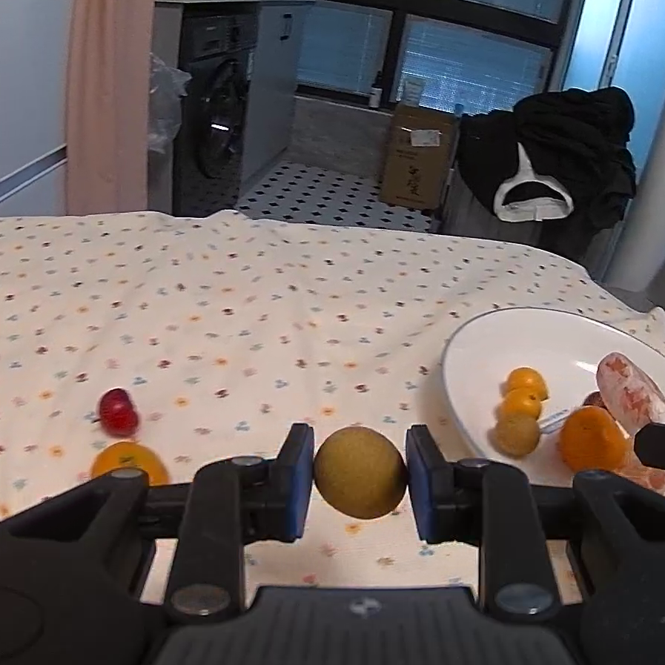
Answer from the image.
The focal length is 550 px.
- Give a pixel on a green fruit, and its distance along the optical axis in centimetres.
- I don't see a green fruit.
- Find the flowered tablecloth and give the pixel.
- (147, 301)
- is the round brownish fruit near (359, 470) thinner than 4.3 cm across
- yes
